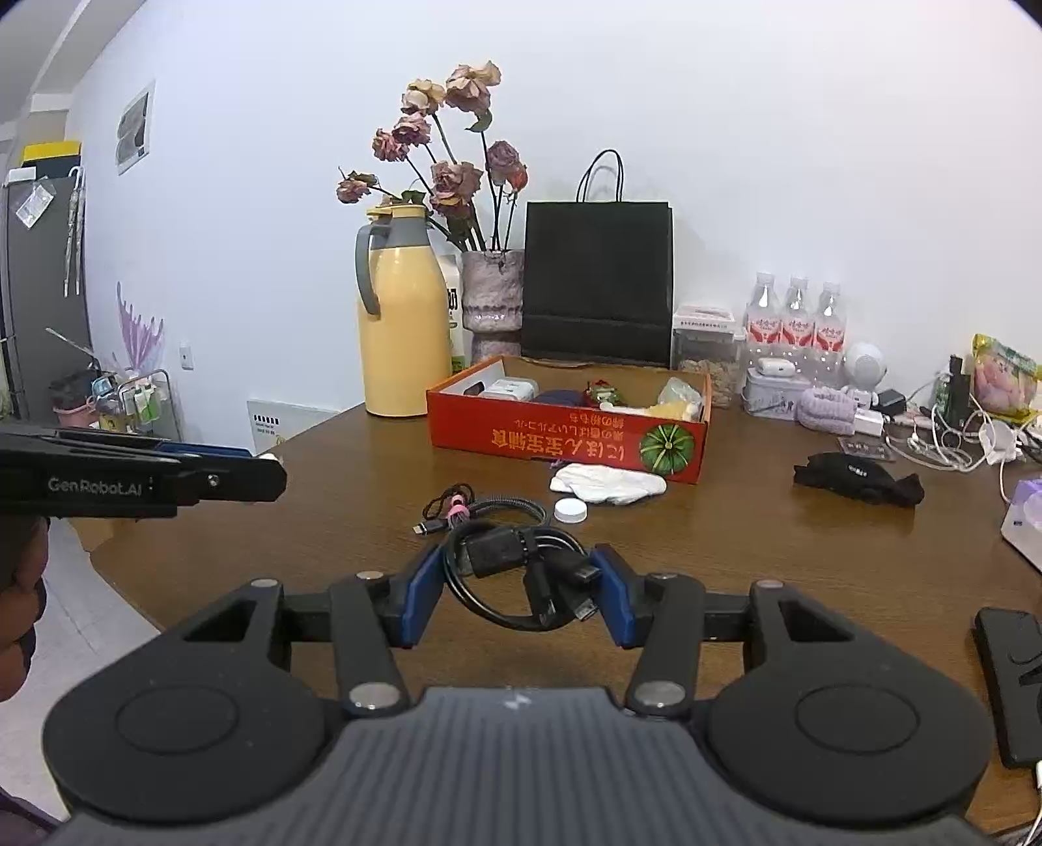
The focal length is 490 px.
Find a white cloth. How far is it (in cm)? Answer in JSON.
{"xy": [594, 483], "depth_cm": 47.7}
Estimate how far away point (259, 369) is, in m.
1.300
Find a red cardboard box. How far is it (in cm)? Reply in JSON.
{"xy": [479, 424], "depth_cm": 55.9}
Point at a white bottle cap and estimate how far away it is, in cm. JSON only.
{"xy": [570, 509], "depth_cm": 43.2}
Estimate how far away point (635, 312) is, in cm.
74.7
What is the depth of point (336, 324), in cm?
112.9
